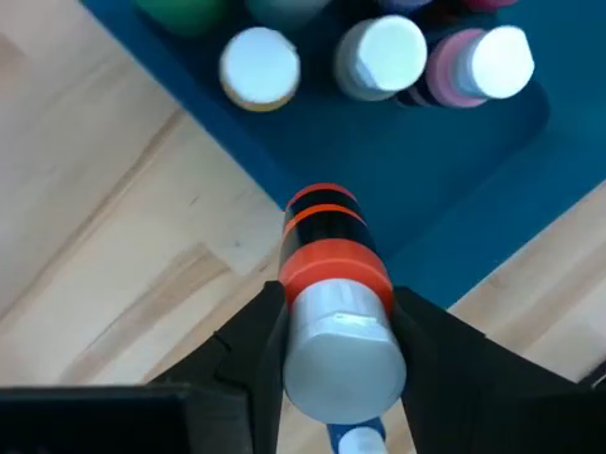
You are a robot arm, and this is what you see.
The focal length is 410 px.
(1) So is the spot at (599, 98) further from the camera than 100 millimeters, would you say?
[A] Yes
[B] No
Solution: A
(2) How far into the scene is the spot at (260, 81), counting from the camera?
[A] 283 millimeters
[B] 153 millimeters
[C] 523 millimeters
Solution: B
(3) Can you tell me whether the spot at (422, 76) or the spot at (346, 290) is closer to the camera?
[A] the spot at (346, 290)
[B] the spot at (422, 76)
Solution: A
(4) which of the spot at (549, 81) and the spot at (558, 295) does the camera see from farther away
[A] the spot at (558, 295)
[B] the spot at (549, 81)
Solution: A
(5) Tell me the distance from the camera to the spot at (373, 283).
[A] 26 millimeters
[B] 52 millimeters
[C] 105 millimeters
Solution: C
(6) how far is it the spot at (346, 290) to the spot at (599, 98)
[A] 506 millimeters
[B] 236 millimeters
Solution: B
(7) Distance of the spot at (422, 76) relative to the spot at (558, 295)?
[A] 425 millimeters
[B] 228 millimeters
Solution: B
